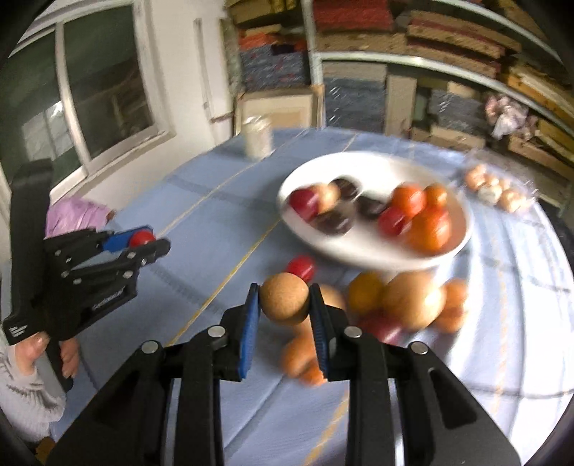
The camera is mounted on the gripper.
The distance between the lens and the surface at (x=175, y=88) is 1030 millimetres.
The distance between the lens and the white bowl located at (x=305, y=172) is 325 millimetres.
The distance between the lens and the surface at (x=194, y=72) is 1072 millimetres.
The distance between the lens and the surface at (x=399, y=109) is 1000 millimetres.
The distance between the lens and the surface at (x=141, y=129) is 1069 millimetres.
